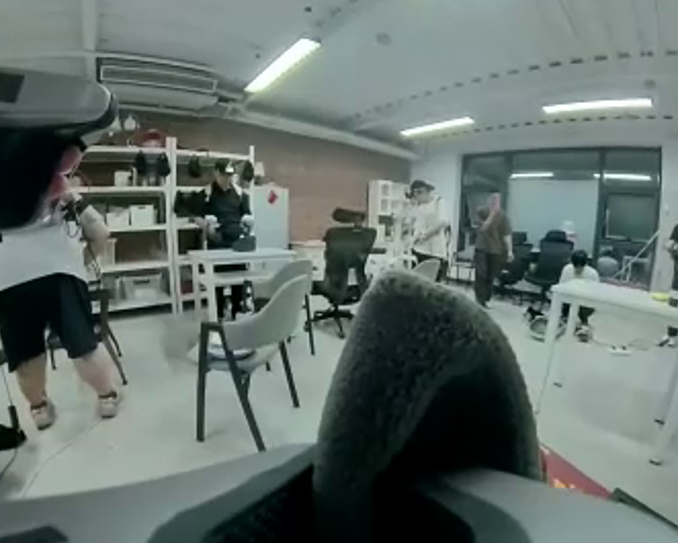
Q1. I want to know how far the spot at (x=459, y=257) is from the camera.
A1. roughly 566 cm

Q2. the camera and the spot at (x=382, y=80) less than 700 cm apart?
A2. yes

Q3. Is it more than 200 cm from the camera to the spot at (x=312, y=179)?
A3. yes

